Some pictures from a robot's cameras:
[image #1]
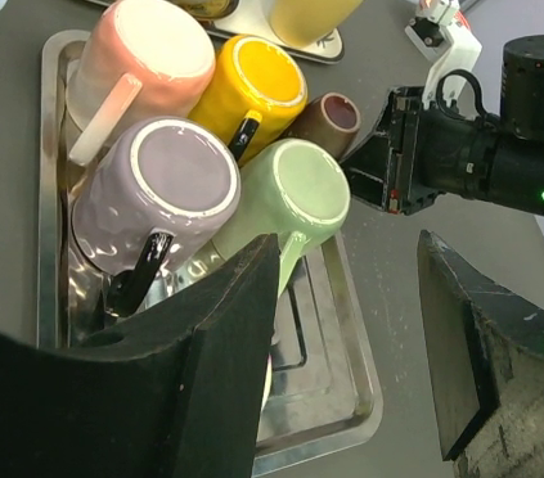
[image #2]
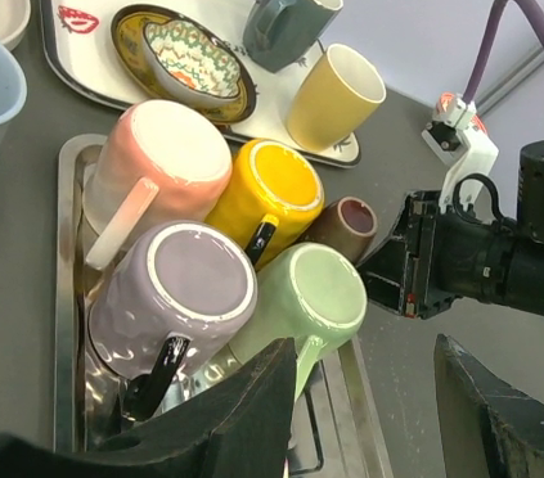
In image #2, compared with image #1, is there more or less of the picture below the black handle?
less
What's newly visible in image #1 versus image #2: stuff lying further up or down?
down
